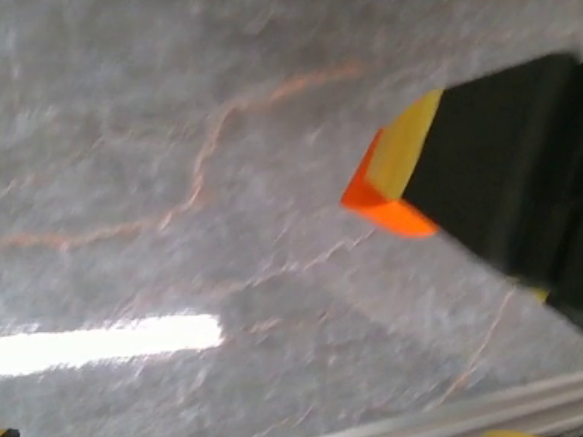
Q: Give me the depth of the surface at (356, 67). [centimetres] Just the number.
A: 28.6
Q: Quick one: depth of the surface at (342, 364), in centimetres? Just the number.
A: 32.0
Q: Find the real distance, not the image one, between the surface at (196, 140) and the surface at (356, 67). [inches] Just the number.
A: 3.5
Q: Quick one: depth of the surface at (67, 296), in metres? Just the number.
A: 0.223
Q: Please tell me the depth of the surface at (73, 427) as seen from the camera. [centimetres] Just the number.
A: 23.4
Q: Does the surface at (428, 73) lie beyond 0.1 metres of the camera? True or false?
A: True.
